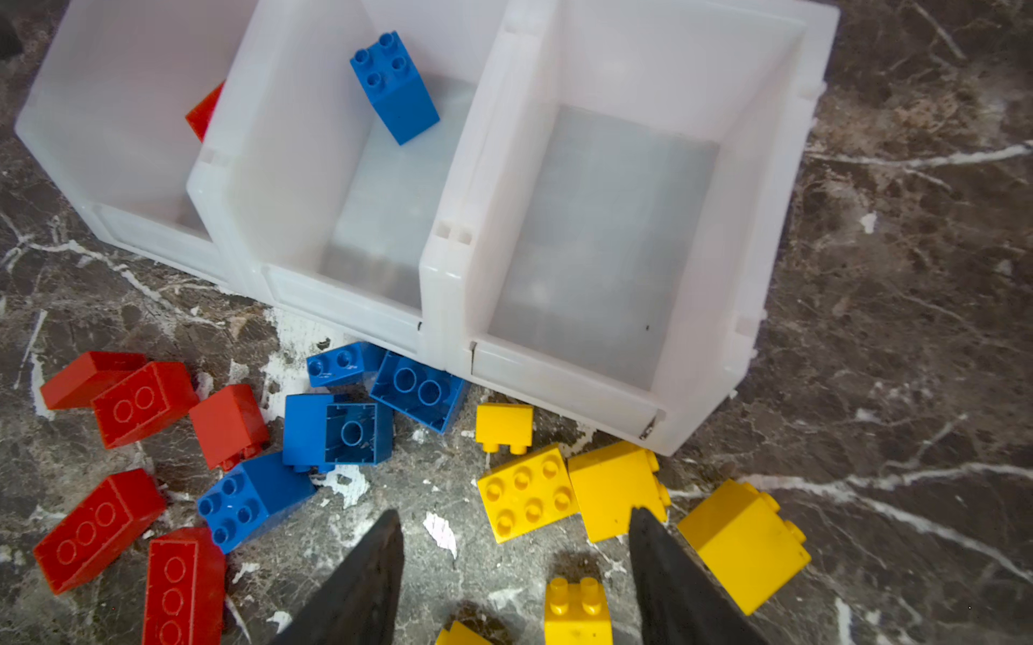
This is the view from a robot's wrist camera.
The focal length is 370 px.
Q1. Poking the yellow lego at (737, 531) so it moves away from the image's vertical centre line: right or left side?
A1. left

Q2. Pushed sideways the long way to the frame's border, which border does the yellow lego at (737, 531) hit, left or right?
A2. left

Q3. If you crop this photo a little at a time from the bottom edge, which of the yellow lego at (737, 531) or the blue lego at (382, 63) gets cut off first?
A3. the yellow lego

Q4. Suppose the yellow studded plastic brick at (615, 482) is centered in the frame; which way should the camera turn to center the blue lego at (382, 63) instead, right or left?
A4. left

Q5. Should I advise someone starting from the blue lego at (382, 63) to search to the left in the image for the yellow studded plastic brick at (615, 482)?
A5. no

